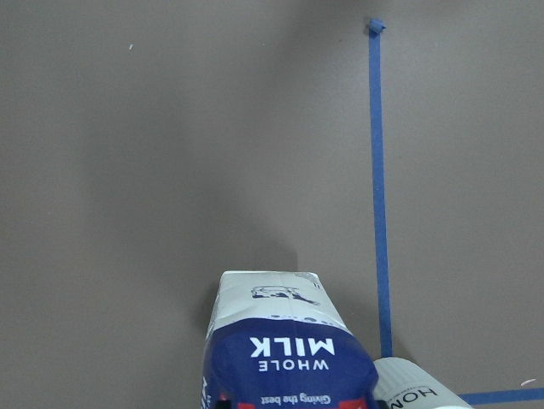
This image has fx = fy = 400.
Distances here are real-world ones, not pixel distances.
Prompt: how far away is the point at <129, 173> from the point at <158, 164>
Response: 2.4 centimetres

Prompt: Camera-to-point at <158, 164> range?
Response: 32.5 centimetres

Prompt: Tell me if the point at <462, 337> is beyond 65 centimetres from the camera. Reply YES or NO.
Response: NO

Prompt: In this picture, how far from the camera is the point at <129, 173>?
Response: 32.2 centimetres

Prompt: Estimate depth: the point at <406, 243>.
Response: 34.2 centimetres

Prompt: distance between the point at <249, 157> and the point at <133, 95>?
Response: 10.7 centimetres

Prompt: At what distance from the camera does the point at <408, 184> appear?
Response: 34.3 centimetres

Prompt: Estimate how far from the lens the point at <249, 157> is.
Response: 33.2 centimetres

